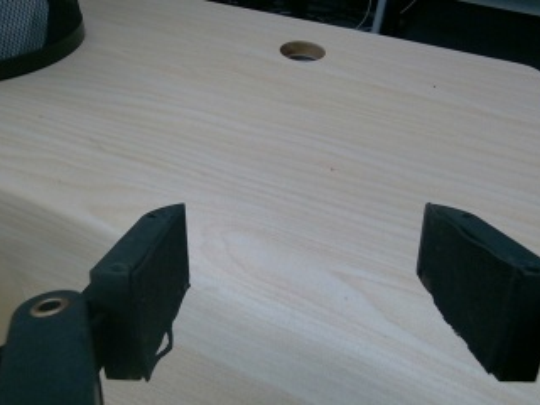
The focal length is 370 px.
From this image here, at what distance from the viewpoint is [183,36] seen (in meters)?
0.415

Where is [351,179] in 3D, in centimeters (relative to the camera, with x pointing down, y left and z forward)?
(-1.7, -5.9, 26.6)

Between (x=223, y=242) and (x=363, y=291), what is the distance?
0.086 metres

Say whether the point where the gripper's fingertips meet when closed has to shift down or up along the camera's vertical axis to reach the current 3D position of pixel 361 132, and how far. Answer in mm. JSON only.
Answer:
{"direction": "up", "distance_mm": 65}

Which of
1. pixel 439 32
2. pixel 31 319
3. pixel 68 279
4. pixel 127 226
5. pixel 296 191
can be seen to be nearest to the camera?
pixel 31 319

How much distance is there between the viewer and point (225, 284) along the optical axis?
204mm

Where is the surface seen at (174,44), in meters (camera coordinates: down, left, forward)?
(-0.173, 0.105, 0.401)

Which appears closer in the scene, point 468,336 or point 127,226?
point 468,336

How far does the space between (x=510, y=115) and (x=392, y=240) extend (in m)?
0.205

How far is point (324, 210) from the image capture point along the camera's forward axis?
24.5 centimetres

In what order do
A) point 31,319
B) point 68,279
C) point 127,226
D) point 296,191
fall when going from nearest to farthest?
point 31,319 < point 68,279 < point 127,226 < point 296,191

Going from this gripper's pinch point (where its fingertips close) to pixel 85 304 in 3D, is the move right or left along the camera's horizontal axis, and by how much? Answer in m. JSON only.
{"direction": "left", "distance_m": 0.042}

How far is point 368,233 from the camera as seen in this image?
23.3 cm

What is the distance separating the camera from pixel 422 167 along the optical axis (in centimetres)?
27.9

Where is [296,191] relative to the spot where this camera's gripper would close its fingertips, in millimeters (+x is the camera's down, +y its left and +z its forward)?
(-14, -9, 143)

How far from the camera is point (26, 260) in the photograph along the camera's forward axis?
0.208 metres

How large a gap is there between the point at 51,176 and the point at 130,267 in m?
0.228

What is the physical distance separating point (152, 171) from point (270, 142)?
93mm

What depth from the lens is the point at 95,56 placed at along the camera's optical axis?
1.231 feet

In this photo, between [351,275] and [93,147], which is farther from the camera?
[93,147]

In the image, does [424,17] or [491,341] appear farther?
[424,17]

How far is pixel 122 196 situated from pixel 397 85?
277mm

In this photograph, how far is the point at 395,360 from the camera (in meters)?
0.181

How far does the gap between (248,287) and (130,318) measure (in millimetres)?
138

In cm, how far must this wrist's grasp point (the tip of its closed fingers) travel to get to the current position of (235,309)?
10.0

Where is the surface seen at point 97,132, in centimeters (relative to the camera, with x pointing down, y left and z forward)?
(-5.6, 13.7, 29.1)

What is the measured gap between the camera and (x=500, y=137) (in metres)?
0.311
